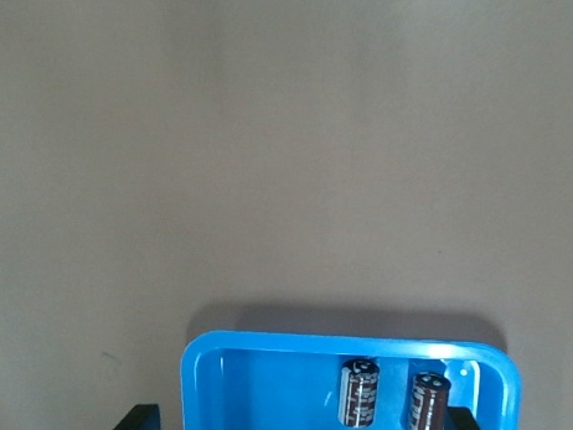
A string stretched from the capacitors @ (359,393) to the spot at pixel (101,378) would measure 0.235 meters.
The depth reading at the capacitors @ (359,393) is 0.358 meters.
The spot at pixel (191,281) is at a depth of 0.406 meters.
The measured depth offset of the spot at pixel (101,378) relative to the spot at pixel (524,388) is 0.074 meters.
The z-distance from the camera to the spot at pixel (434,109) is 0.349 meters.
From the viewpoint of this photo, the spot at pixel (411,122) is 0.353 meters away.
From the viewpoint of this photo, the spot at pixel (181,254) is 0.404 meters away.
